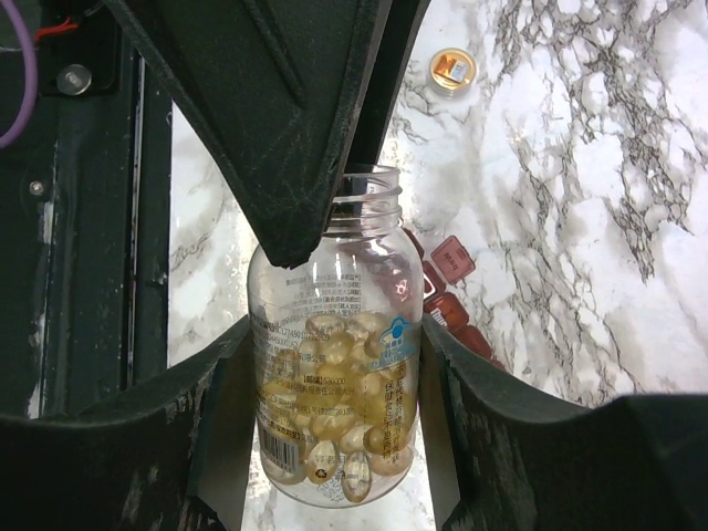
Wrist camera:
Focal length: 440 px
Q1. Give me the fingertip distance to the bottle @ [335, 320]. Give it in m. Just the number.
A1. 0.040

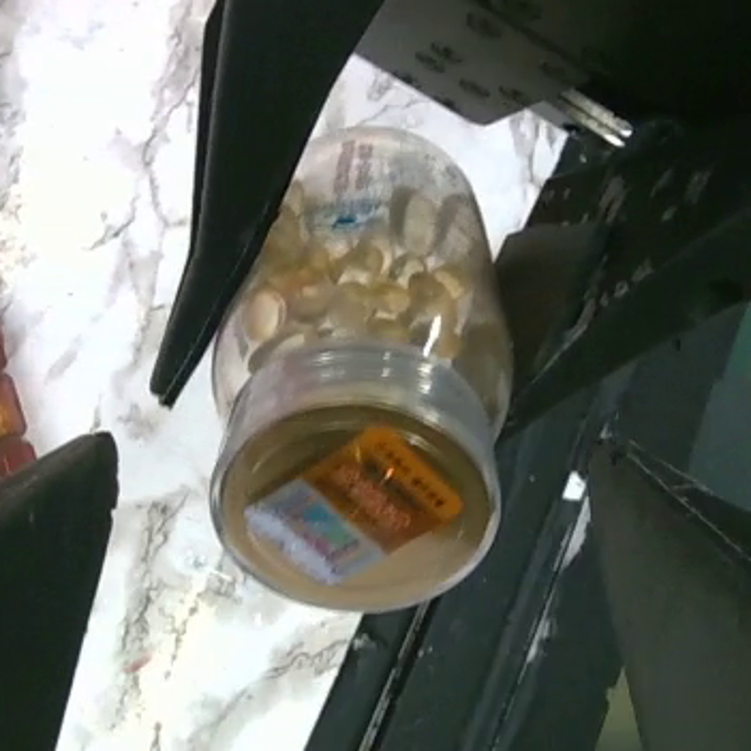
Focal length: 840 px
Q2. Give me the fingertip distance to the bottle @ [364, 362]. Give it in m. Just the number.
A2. 0.042

